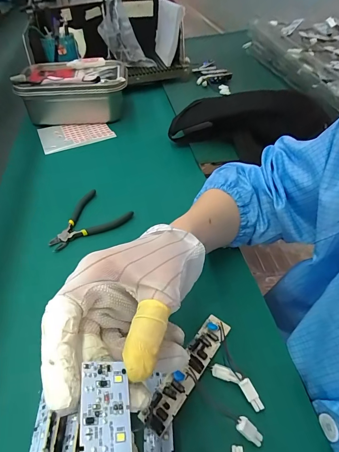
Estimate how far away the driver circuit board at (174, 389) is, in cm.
27.9
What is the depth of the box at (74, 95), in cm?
67.2
